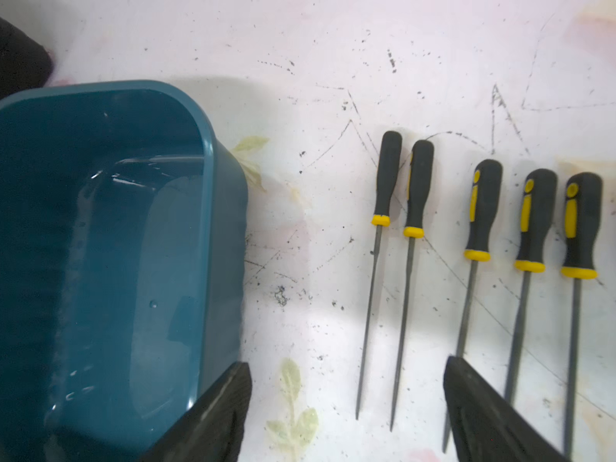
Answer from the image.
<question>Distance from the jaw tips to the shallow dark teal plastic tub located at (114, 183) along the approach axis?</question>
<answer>That'd be 0.136 meters.</answer>
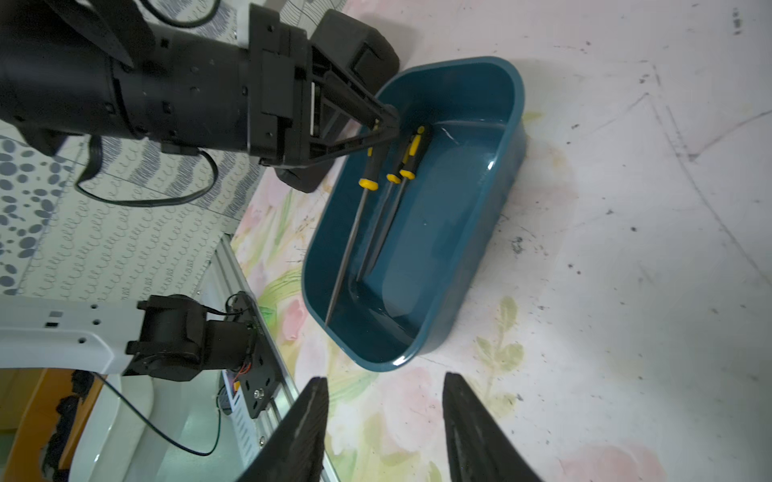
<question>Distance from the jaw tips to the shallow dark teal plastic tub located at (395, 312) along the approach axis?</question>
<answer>That'd be 0.152 meters.</answer>
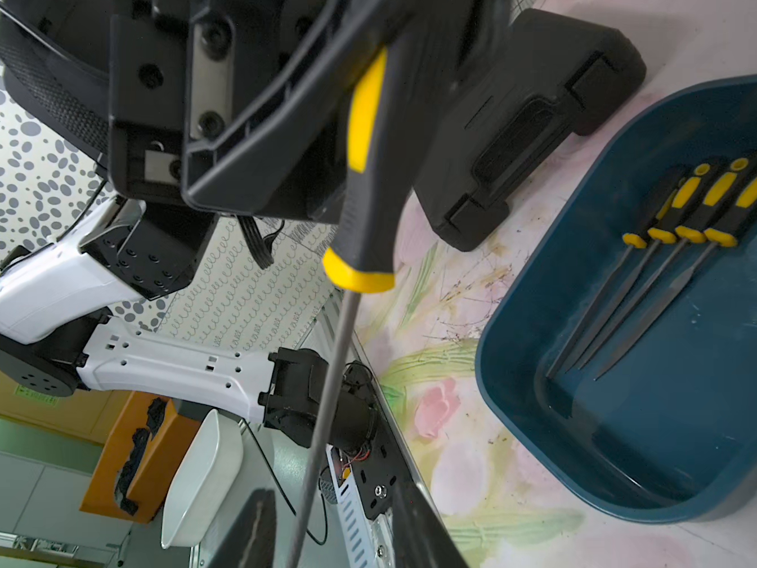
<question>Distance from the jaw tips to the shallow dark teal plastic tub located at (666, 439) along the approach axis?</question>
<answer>That'd be 0.113 meters.</answer>
